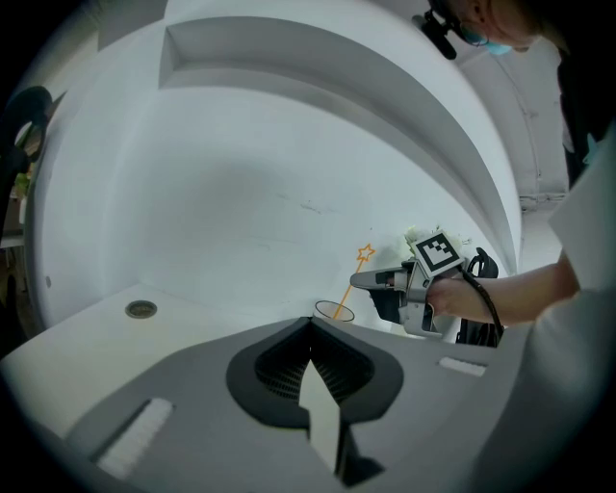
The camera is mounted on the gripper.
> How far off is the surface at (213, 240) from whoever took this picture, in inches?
11.1 in
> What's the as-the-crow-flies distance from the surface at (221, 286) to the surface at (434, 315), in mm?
408 mm
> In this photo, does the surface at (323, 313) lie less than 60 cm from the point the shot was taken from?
Yes
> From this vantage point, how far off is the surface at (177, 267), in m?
0.265 m
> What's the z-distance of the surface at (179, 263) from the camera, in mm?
266 mm
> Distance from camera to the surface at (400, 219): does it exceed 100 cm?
No
